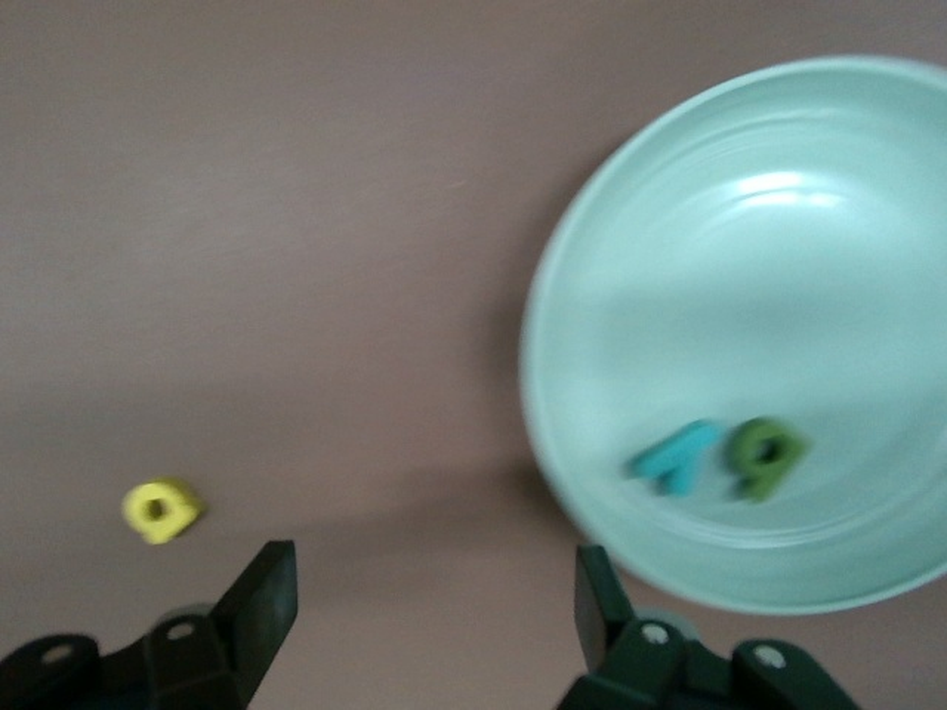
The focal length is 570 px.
How far is it, along the gripper's heading, from the fingertips to the green plate at (829,266)? Say it as you would aloud.
=> fifty-nine millimetres
Shift needed to aim at the green plate at (829,266), excluding any forward motion? Say it as you would aloud.
=> one hundred forty-four millimetres right, eighty-seven millimetres up
